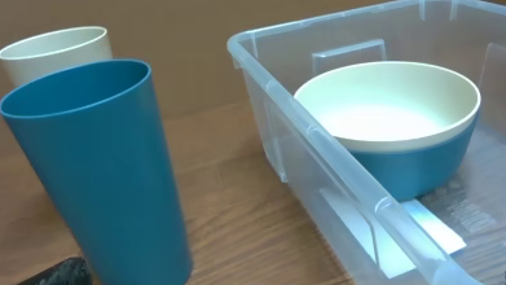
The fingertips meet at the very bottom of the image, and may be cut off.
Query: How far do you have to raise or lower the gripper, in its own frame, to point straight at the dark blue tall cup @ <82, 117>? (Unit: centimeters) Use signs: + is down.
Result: 2
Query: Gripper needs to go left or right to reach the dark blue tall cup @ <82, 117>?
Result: left
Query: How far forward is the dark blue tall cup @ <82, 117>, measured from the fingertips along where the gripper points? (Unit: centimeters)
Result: 14
